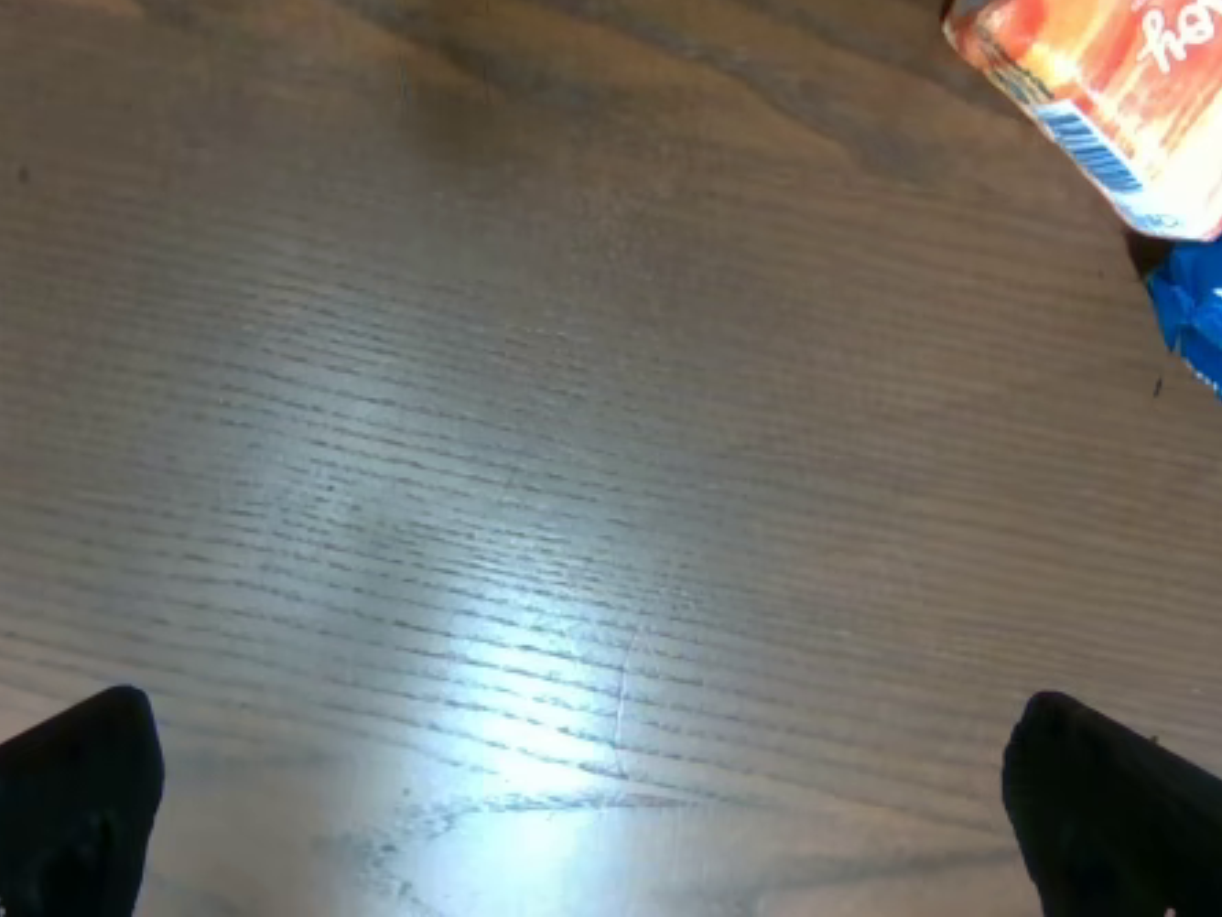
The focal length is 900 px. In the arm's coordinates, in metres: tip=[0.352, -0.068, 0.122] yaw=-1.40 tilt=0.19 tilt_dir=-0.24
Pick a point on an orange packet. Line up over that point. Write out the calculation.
Orange packet: pixel (1165, 53)
Where the gripper would land: (533, 408)
Error right in the picture ≈ 0.127 m
Error up in the picture ≈ 0.082 m
Picture right, in the arm's axes = (cos(yaw), sin(yaw)) = (cos(-1.40), sin(-1.40)) = (0.170, -0.985)
Picture up, in the arm's axes = (-sin(yaw), cos(yaw)) = (0.985, 0.170)
Move = error right · picture right + error up · picture up = 0.127 · (0.170, -0.985) + 0.082 · (0.985, 0.170) = (0.102, -0.111) m
New position = tip + move = (0.352, -0.068) + (0.102, -0.111) = (0.454, -0.179) m
Length of the move = √(0.102² + (-0.111)²) = 0.151 m
Already lined up (within 0.02 m)? 0.151 ≥ 0.02, so no
